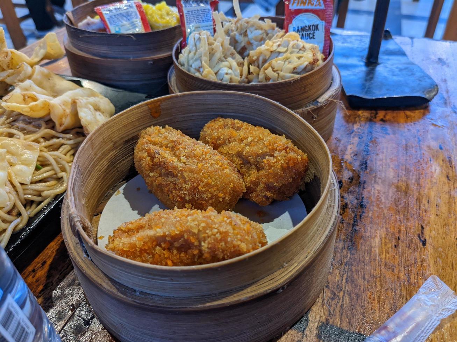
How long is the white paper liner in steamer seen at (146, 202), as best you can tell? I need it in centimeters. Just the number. 14
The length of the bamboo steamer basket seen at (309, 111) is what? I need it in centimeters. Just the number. 14
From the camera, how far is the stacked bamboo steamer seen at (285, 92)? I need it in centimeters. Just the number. 35
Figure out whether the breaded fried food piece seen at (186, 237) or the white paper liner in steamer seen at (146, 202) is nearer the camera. breaded fried food piece
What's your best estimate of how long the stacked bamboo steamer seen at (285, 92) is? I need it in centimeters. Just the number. 14
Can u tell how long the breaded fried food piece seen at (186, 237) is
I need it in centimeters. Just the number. 8
